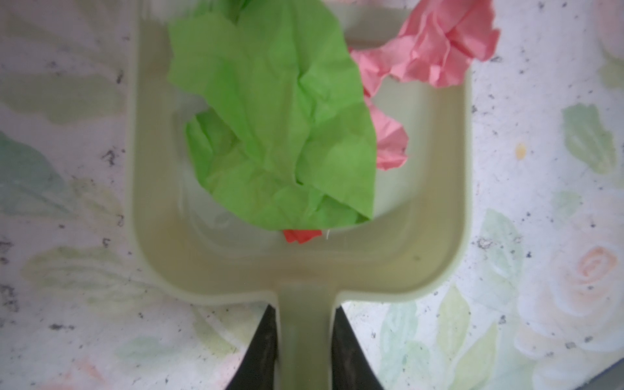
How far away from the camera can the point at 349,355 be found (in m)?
0.066

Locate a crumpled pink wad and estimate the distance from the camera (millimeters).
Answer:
(435, 50), 75 millimeters

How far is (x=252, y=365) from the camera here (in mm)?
66

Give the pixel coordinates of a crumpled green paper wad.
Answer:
(280, 128)

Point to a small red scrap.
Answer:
(301, 235)

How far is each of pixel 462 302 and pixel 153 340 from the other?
0.167 m

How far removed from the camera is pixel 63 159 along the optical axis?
0.090m

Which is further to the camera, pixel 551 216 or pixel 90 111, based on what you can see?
pixel 551 216

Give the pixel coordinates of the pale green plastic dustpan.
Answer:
(162, 263)

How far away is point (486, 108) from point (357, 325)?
5.05 inches

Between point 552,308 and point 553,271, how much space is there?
0.079 ft

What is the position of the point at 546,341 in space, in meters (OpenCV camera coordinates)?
(0.157, 0.093, 0.142)

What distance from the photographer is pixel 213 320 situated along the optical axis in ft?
0.354

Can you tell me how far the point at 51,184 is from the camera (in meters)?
0.090

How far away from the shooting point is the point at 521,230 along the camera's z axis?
129 mm

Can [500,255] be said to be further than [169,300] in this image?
Yes

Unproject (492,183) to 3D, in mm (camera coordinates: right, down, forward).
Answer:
(105, -3, 122)

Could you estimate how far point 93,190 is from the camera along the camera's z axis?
0.093 meters

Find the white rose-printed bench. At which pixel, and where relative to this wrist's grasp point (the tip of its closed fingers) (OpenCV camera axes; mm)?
[547, 84], offset (132, -103, 25)

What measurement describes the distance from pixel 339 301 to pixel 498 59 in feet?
0.449

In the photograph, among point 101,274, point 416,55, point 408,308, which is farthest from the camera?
point 408,308

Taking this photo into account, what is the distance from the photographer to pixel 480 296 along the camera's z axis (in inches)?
5.12
